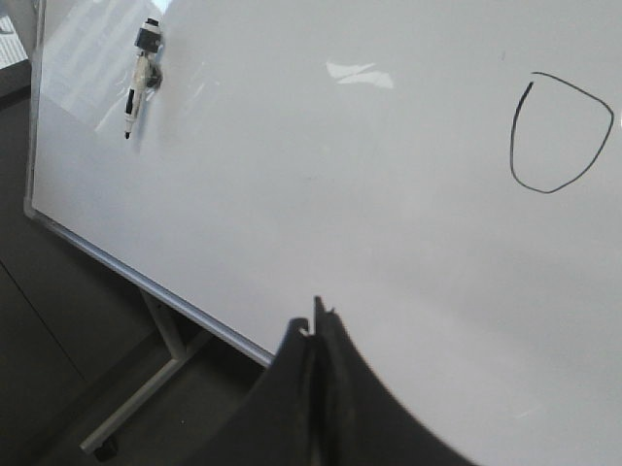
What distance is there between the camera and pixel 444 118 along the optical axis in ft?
1.223

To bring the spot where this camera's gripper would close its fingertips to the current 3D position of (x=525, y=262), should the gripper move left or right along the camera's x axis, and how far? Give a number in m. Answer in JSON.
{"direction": "right", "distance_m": 0.154}

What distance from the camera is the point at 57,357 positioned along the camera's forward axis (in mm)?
1073

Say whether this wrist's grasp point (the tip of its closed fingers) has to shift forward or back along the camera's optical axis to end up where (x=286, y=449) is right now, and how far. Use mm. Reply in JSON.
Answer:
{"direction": "back", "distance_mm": 53}

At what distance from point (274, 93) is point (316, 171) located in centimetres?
8.9

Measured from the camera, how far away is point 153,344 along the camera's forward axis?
1.290 meters

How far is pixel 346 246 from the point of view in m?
0.436

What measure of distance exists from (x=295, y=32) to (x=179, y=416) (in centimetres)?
108.4

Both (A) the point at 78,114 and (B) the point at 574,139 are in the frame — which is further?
(A) the point at 78,114

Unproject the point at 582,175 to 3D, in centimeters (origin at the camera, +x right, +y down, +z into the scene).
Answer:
(18.4, -3.1, 32.3)

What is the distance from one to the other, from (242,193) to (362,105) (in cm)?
16.3

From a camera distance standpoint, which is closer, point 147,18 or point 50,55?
point 147,18

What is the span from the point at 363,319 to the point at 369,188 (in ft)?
0.389

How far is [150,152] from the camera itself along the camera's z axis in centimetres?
58.4

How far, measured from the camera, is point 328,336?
100 millimetres

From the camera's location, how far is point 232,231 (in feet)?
1.700

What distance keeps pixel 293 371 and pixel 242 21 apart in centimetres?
45.6

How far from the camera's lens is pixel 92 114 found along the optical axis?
64.2cm

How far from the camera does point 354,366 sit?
87 millimetres

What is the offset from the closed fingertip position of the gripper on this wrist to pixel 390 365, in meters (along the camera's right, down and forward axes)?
(0.069, 0.095, 0.306)

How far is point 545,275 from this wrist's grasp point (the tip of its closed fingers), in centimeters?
27.9

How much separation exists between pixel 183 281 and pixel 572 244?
0.416 meters

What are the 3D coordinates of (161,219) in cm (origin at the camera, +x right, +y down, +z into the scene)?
(-17.8, -0.2, 58.6)

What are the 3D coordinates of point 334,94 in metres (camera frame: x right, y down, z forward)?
(0.024, -0.113, 0.427)

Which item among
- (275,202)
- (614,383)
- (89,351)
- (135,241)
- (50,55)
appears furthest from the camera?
(89,351)

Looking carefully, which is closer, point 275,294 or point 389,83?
point 389,83

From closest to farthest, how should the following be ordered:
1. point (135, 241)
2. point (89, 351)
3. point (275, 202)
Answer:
point (275, 202) < point (135, 241) < point (89, 351)
